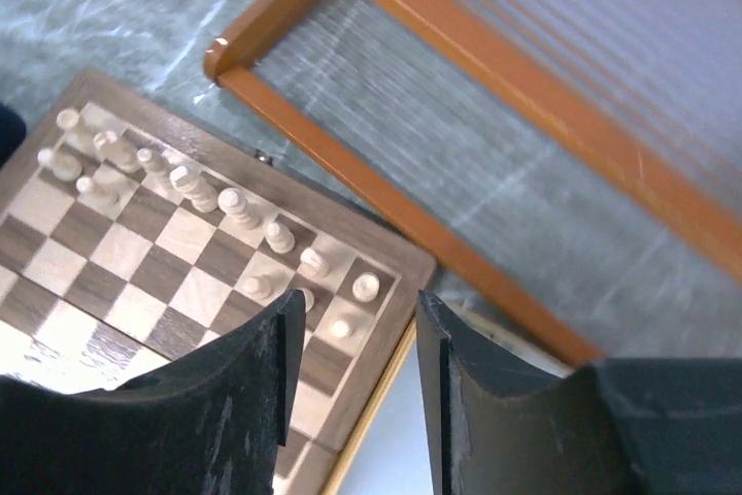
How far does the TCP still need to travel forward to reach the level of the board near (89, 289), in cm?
8.2 centimetres

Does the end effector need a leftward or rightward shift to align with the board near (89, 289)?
left

